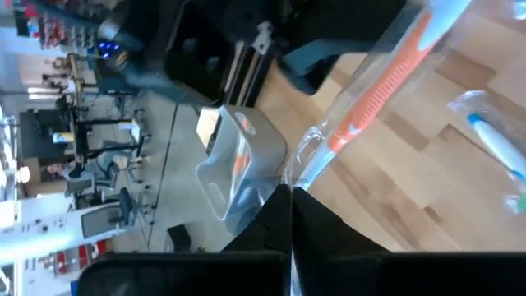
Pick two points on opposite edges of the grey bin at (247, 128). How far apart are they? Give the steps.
Physical span: about 21.3 cm
Opposite edges: (219, 218), (261, 113)
Span in the image = sqrt((261 - 219)^2 + (218 - 113)^2) = 113 px
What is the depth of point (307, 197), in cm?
9.3
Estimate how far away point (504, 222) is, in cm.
23.7
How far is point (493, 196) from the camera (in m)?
0.241
